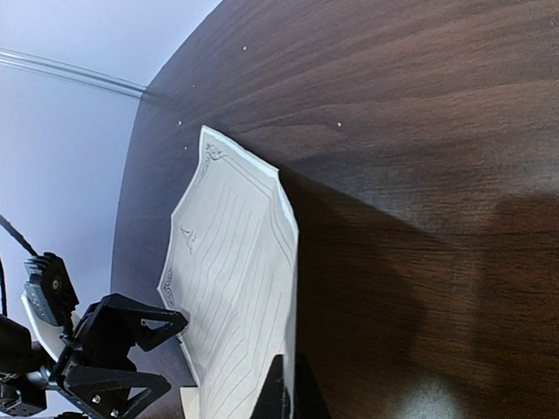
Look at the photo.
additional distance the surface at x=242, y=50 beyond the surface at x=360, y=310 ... 127 millimetres
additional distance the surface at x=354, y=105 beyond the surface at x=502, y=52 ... 56 millimetres
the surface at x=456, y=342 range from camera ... 85 millimetres
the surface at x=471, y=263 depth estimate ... 87 millimetres
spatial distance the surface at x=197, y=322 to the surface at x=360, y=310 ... 151 millimetres
